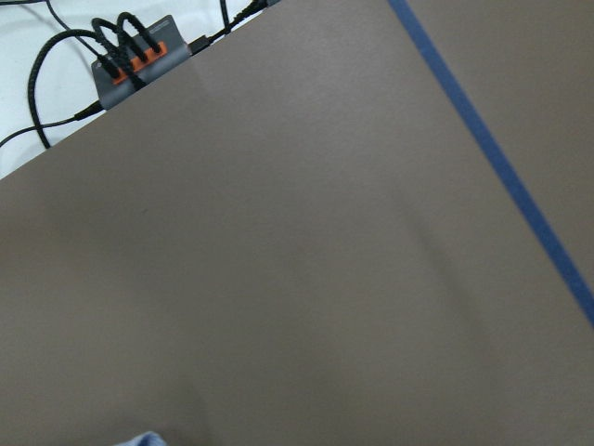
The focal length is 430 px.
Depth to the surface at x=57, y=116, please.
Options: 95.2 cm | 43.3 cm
43.3 cm

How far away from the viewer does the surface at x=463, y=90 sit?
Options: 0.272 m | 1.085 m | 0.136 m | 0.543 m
0.272 m

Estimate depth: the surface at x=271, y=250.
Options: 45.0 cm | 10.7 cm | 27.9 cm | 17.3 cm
27.9 cm

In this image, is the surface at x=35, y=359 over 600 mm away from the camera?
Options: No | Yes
No

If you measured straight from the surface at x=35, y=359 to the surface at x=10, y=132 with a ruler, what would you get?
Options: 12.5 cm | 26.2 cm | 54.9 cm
26.2 cm

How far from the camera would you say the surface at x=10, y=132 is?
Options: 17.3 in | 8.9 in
17.3 in

